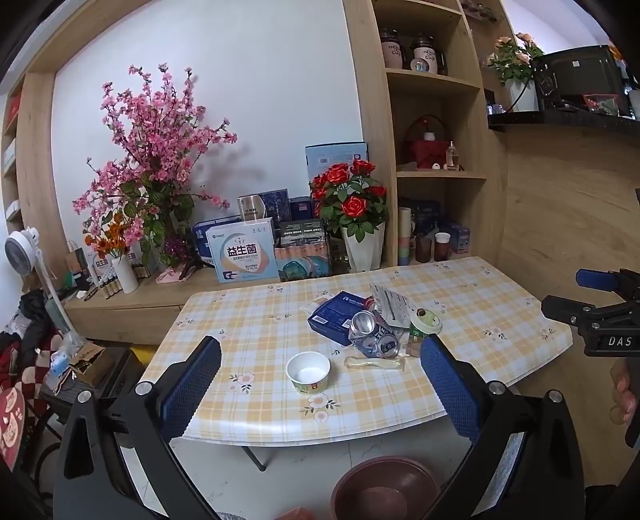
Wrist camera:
Q: Which one is less deep in the scene, the dark blue packet @ <334, 318> or point <219, 184>? Answer in JSON.
A: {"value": "dark blue packet @ <334, 318>"}
Q: What distance separates point <255, 213> from the camera (centimetres)? Answer in JSON.
A: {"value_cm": 97.1}
Q: Report the depth value at point <194, 79>. Use centimetres. Answer in JSON.
A: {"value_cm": 80.7}
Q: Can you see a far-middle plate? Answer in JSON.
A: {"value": false}
Q: Work out how far the checked table @ <248, 320> is from the camera's viewpoint. Use centimetres. Answer in JSON.
A: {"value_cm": 70.1}
Q: Where in the image can you see a green round lid? Answer in JSON.
A: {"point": [426, 320]}
